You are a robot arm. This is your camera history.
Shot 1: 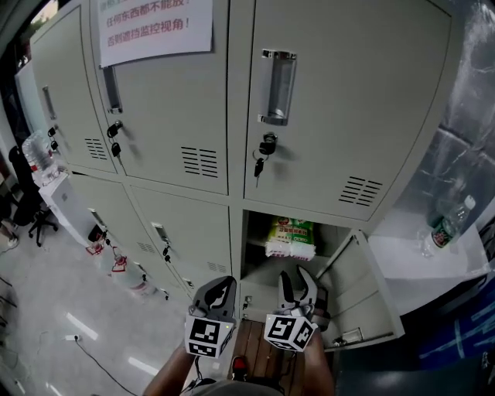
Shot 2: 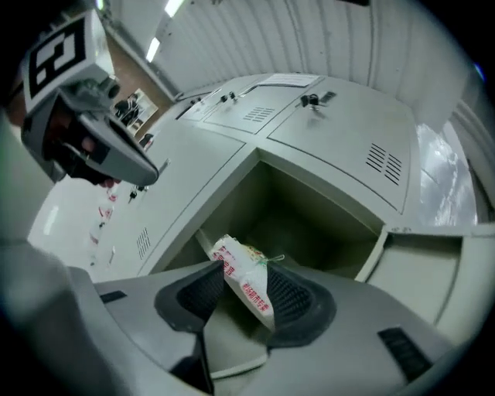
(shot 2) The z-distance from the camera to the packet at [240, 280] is 14.8 centimetres.
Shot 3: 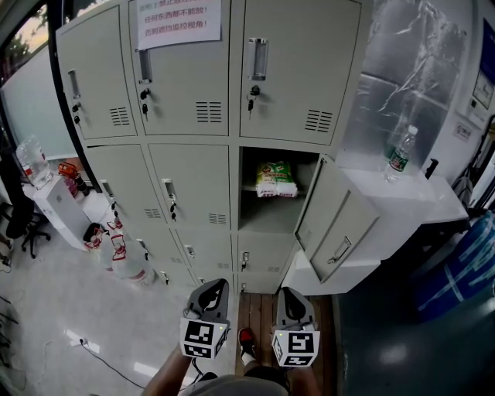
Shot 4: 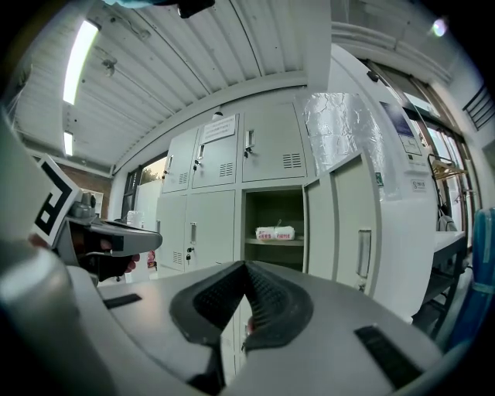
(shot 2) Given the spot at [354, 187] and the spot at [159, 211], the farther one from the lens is the spot at [159, 211].
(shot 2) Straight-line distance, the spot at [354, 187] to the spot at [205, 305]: 22.0 centimetres.
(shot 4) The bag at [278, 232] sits 41.4 centimetres from the camera.
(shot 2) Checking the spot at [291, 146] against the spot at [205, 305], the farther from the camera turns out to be the spot at [291, 146].
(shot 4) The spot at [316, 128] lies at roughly 46.3 centimetres from the camera.
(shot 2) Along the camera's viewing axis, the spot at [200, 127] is 33.4 centimetres out.
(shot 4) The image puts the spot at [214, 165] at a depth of 55.2 centimetres.
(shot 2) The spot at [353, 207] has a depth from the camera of 12.9 centimetres.
